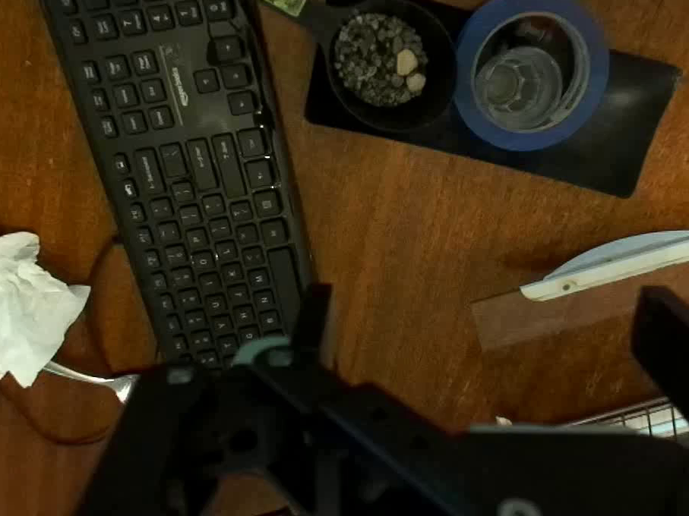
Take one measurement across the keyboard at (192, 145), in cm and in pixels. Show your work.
Actual size ≈ 13.7 cm
Edge pixels: (99, 178), (276, 117)
Apparent size = √((276 − 99)² + (178 − 117)²) = 187 px
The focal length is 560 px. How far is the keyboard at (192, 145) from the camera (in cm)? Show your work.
Distance from the camera = focal length × actual size / apparent size = 560 × 13.7 / 187 = 41.0 cm
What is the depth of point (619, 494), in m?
0.082
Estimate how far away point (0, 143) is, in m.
0.420
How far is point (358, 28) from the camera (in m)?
0.382
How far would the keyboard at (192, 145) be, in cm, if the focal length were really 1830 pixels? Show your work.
Distance from the camera = focal length × actual size / apparent size = 1830 × 13.7 / 187 = 134.1 cm
